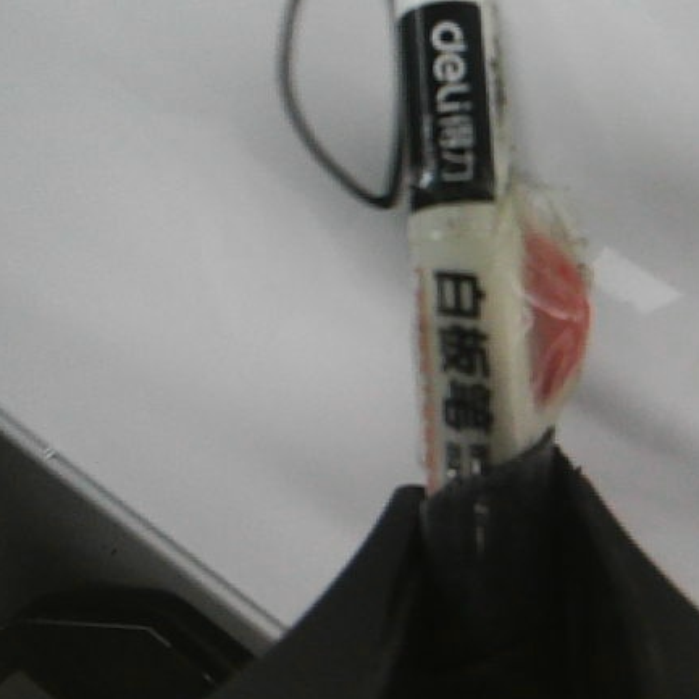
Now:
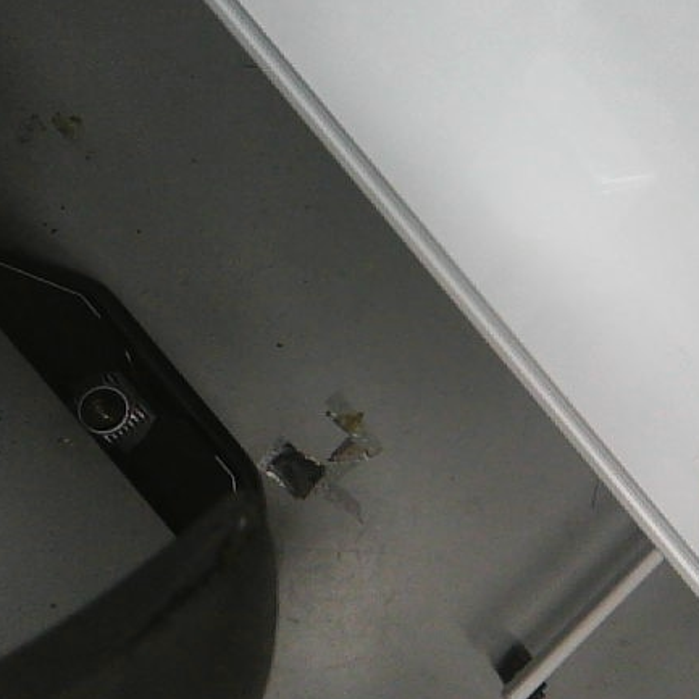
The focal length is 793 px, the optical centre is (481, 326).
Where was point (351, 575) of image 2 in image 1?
out of view
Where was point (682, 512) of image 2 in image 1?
out of view
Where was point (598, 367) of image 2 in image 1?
out of view
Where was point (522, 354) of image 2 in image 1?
out of view
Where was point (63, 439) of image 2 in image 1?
out of view
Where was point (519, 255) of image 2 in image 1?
out of view
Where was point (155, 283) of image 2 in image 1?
hidden
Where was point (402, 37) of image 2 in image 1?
[281, 532]
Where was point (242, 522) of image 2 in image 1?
on the gripper
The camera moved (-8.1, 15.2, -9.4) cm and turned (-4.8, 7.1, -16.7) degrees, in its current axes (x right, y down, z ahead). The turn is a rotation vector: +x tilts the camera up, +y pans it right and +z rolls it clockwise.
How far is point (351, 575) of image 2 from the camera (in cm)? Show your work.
Same point in image 1: out of view, so can't triangulate
Estimated depth ~ 104.4 cm
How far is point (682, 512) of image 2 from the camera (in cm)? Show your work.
Same point in image 1: out of view, so can't triangulate
Estimated depth ~ 40.3 cm
